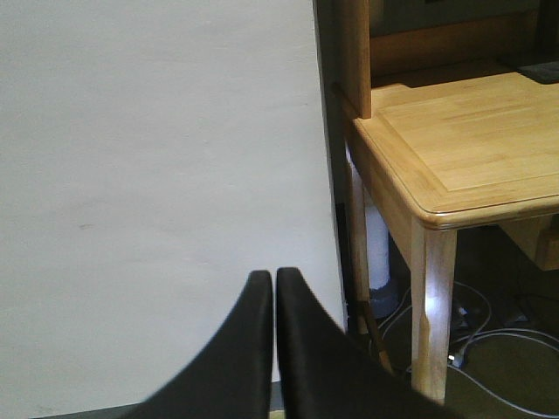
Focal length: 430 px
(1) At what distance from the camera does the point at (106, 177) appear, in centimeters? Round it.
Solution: 76 centimeters.
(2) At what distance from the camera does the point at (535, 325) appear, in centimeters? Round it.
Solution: 122 centimeters.
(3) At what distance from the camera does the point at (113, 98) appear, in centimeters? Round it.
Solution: 69 centimeters.
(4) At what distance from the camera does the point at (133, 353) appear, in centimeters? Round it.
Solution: 98 centimeters.
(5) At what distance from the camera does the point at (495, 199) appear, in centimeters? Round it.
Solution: 48 centimeters.
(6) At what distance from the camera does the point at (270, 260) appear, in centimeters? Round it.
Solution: 87 centimeters.
